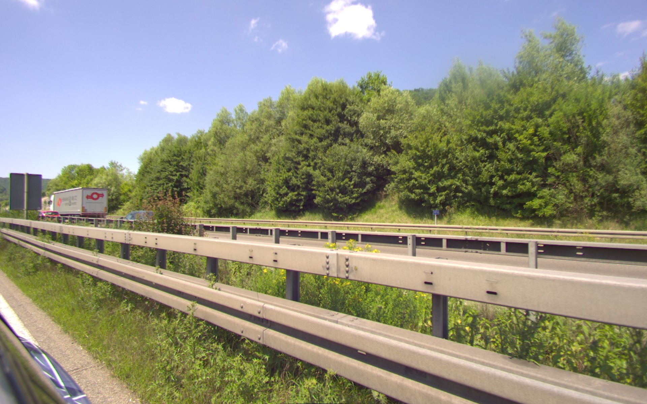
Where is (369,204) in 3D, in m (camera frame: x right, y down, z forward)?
(4.55, 0.36, 30.23)

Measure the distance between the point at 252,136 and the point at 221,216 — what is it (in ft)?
33.3

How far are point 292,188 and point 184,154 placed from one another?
2799cm

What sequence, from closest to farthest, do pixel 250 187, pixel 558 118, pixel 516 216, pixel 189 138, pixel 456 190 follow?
1. pixel 558 118
2. pixel 516 216
3. pixel 456 190
4. pixel 250 187
5. pixel 189 138

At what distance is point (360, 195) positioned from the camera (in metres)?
29.6

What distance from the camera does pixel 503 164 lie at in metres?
20.5

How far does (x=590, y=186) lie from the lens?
19170mm

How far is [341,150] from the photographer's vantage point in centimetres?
2975

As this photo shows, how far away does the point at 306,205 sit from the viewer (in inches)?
1325

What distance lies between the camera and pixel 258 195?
37.5m

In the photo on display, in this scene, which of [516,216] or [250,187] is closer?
[516,216]

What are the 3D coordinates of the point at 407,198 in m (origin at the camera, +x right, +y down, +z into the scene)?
(6.75, -0.15, 25.50)

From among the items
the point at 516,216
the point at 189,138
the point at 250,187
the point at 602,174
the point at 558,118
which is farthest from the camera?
the point at 189,138

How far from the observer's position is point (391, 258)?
10433 mm

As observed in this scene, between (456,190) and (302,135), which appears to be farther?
(302,135)

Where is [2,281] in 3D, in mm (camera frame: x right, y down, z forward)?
(-6607, 1633, 7019)

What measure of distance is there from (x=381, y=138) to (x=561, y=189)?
1481cm

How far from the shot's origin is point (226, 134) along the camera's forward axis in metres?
49.1

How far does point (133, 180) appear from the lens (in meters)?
76.1

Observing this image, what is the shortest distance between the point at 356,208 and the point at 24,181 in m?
22.4

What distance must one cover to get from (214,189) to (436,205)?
26.5m

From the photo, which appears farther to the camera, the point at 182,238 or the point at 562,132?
the point at 562,132

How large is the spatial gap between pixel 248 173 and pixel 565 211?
101ft
